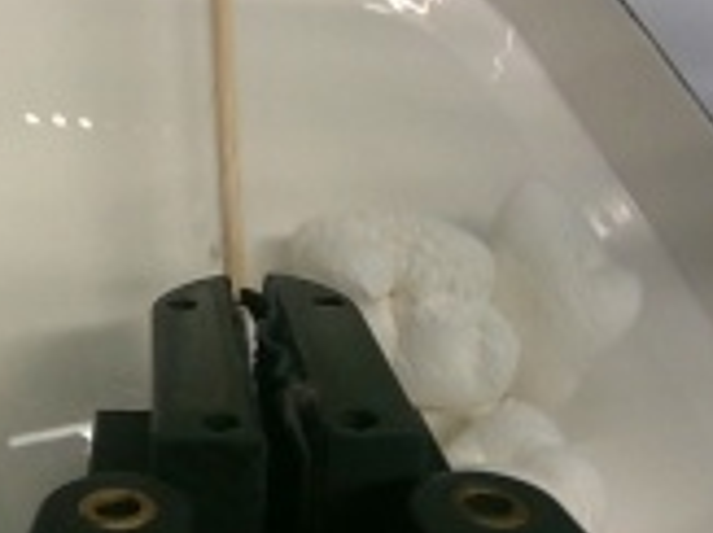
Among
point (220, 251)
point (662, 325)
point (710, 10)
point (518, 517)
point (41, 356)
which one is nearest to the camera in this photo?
point (518, 517)

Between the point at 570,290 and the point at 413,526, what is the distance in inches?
3.05

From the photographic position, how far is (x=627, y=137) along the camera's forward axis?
7.68 inches

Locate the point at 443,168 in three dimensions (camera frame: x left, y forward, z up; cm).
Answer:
(-1.4, 17.5, 1.7)

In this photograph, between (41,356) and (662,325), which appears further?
(662,325)

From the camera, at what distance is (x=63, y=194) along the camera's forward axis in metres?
0.13

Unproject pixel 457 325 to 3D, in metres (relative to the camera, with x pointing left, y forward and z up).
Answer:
(-0.012, 0.130, -0.008)

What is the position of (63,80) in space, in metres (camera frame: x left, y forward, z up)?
(0.045, 0.144, 0.029)

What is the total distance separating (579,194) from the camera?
0.619 feet

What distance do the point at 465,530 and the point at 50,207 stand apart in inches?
3.30

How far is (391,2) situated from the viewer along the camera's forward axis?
7.81 inches

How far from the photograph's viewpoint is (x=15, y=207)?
0.12 m

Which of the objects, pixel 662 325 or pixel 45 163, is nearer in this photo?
pixel 45 163

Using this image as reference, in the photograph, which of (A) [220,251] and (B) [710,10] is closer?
(A) [220,251]

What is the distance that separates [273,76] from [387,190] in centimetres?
2.8

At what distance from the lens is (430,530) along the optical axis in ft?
0.22

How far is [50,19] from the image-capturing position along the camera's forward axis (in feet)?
0.49

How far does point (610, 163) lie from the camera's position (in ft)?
0.64

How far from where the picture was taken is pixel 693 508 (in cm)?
15.4

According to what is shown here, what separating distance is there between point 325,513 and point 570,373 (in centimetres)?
8.8

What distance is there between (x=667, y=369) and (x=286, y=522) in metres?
0.11

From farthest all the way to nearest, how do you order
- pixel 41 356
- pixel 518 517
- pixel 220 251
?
pixel 220 251 > pixel 41 356 > pixel 518 517
